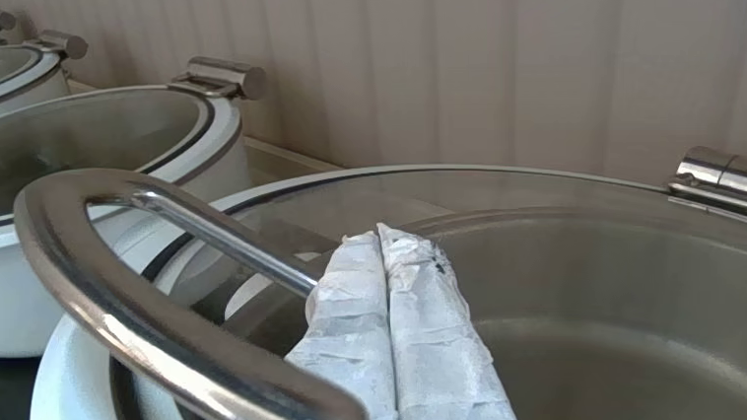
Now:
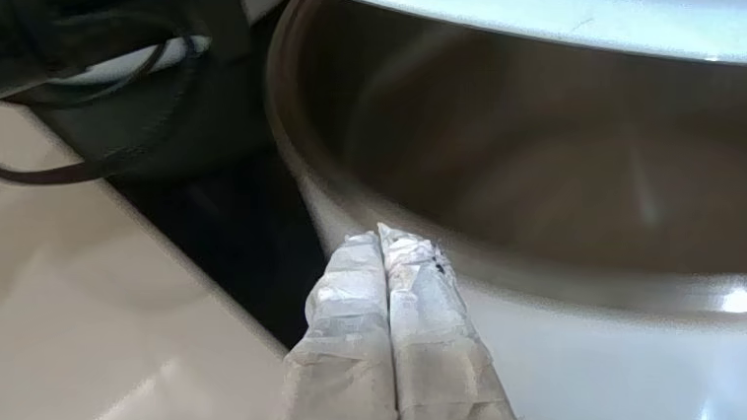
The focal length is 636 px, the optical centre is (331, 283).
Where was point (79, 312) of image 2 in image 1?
out of view
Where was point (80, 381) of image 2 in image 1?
out of view
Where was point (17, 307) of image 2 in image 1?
out of view
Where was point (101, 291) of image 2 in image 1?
out of view
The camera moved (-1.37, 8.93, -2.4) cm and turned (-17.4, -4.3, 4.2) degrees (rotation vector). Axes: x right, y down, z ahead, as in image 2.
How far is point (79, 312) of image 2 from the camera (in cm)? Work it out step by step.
Match in image 1: out of view, so can't triangulate
Depth: about 37.7 cm
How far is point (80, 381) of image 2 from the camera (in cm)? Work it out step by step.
Match in image 1: out of view, so can't triangulate
Depth: about 34.4 cm
